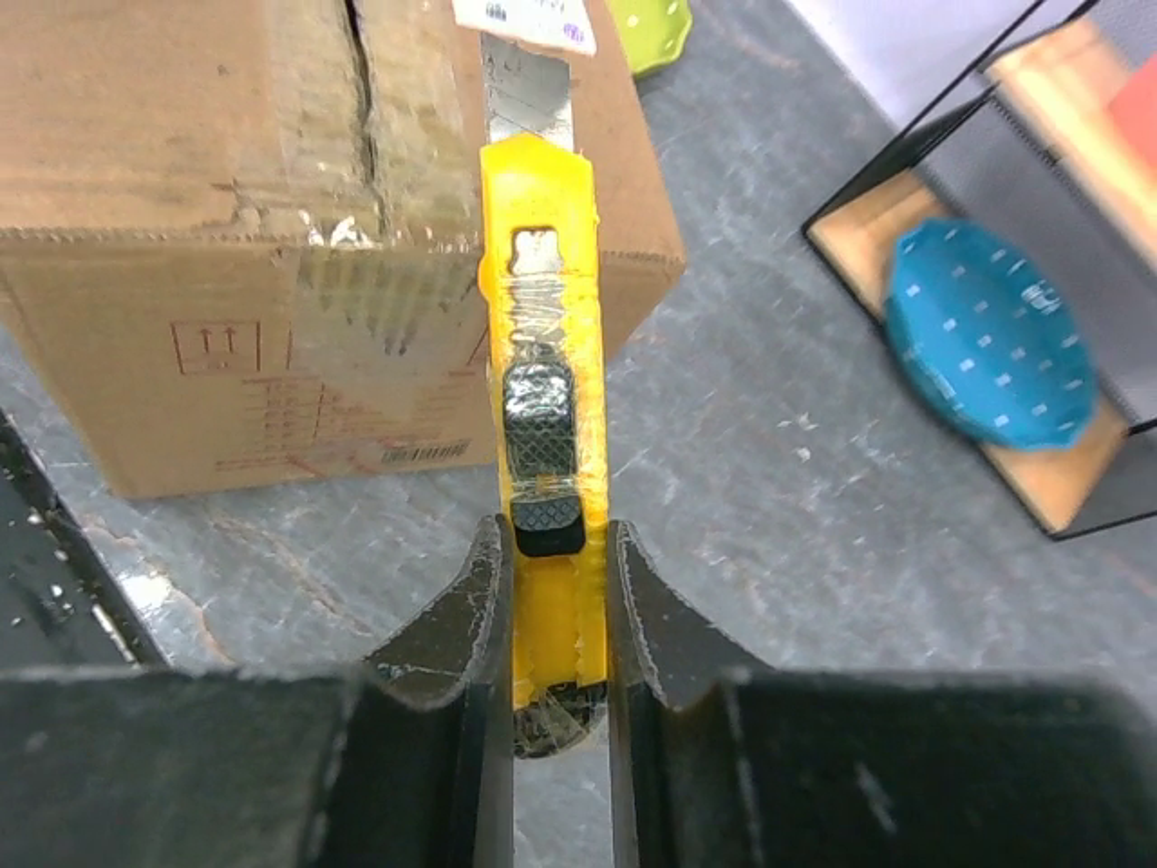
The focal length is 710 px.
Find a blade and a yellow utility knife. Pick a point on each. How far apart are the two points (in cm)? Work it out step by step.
Blade: pixel (525, 85), depth ≈ 13.9 cm
Yellow utility knife: pixel (539, 263), depth ≈ 13.8 cm
Difference across the image ≈ 3.6 cm
Depth difference = 13.9 − 13.8 = 0.1 cm
Straight-line distance = √(difference across the image² + depth difference²) = √(3.6² + 0.1²) = 3.6 cm
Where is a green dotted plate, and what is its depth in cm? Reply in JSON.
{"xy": [653, 26], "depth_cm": 55.5}
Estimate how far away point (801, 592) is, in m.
0.416
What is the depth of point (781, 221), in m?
0.539
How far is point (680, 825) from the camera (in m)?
0.036
